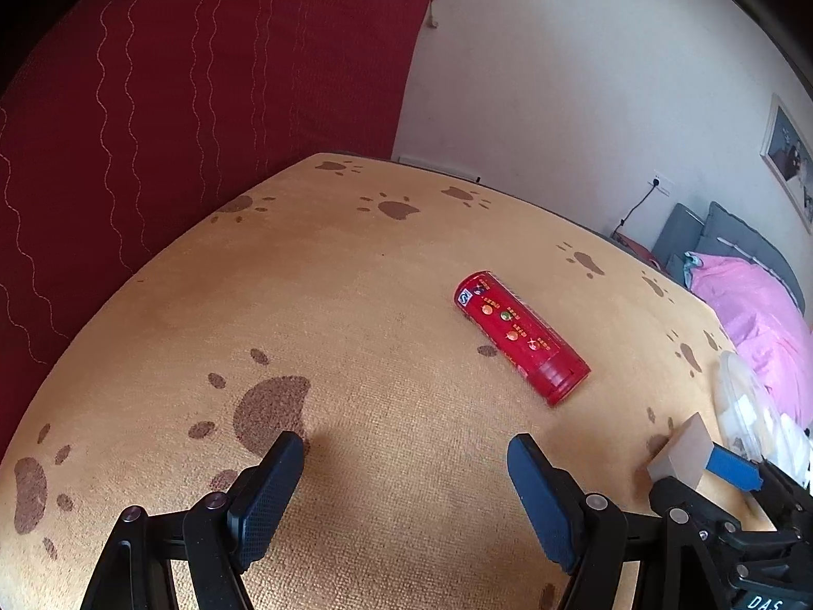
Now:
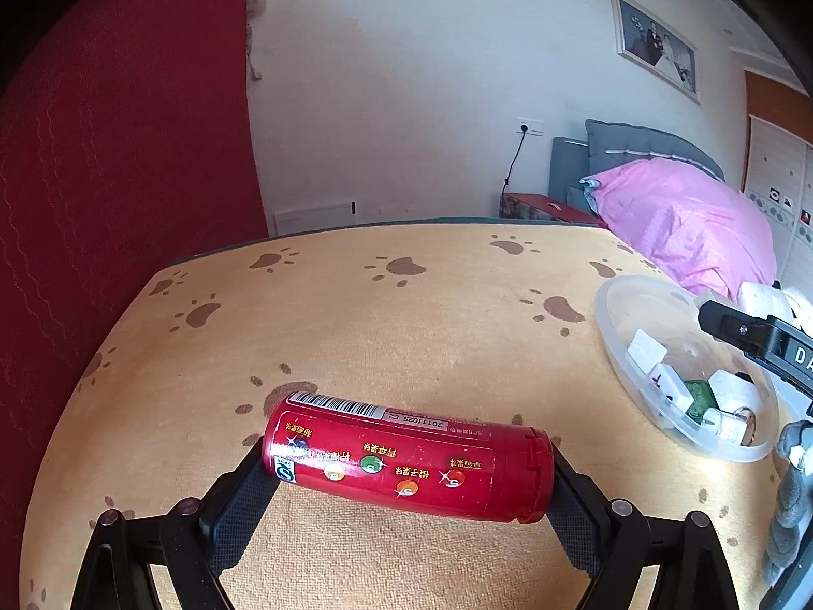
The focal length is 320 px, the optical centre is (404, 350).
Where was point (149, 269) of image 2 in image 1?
[310, 146]
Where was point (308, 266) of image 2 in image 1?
[504, 218]
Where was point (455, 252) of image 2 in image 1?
[620, 270]
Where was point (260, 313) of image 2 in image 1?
[469, 238]
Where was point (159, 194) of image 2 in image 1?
[337, 85]
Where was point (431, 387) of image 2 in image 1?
[623, 369]
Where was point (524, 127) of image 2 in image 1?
[656, 181]
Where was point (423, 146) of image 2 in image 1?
[562, 156]
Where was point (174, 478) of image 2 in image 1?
[384, 358]
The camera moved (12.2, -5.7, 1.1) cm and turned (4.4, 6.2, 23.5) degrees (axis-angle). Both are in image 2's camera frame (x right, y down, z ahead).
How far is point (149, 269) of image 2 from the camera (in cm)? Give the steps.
In image 1: (310, 146)
Lens distortion: too large to triangulate
Depth ≈ 39.3 cm
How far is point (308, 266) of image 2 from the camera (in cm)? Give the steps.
In image 1: (504, 218)
Lens distortion: too large to triangulate
Depth ≈ 33.7 cm
